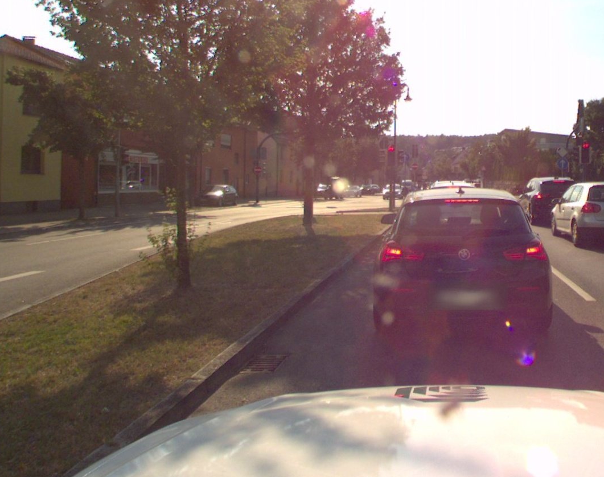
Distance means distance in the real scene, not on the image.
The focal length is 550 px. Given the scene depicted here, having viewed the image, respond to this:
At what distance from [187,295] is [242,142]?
160 feet

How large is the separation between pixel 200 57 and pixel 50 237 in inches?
549

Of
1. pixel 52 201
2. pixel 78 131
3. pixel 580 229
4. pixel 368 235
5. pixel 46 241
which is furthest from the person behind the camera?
pixel 52 201

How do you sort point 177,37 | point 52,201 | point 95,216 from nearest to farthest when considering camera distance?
point 177,37 < point 95,216 < point 52,201

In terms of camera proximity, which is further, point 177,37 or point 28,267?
point 28,267

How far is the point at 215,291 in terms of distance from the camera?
24.7 feet

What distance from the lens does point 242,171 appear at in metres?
55.4

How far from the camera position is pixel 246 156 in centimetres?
5601

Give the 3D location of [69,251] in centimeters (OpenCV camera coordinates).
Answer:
(-503, 20, 1440)

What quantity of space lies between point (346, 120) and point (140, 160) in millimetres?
25307

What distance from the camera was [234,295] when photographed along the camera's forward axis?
723 centimetres

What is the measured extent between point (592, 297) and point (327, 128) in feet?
36.4

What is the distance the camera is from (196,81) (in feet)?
25.0

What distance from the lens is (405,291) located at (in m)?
4.95

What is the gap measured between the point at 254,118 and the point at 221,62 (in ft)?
28.5

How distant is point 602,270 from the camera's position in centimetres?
840

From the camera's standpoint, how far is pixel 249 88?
7.23 meters

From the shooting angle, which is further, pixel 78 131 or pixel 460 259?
pixel 78 131

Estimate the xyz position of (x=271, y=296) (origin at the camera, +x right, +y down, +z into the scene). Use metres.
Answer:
(-0.28, 0.68, 7.18)

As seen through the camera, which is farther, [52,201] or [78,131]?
[52,201]

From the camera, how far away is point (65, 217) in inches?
1117

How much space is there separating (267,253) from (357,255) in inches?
74.4

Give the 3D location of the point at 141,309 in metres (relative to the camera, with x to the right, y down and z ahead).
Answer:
(-1.62, 0.72, 6.70)
